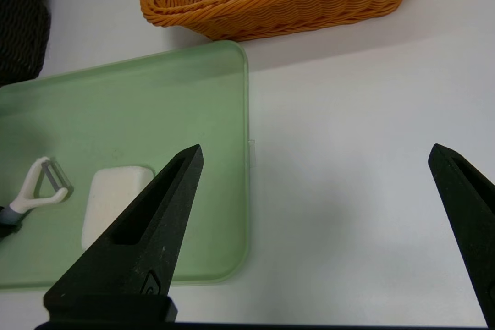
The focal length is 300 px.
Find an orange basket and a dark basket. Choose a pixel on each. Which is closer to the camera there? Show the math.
Orange basket: pixel (234, 19), depth ≈ 30.6 cm
Dark basket: pixel (21, 15), depth ≈ 39.7 cm
Comparison: 30.6 < 39.7
Answer: orange basket
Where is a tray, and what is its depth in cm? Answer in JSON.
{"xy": [114, 115], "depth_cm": 36.7}
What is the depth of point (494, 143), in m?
0.266
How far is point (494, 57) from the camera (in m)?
0.291
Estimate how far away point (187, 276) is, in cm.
28.7
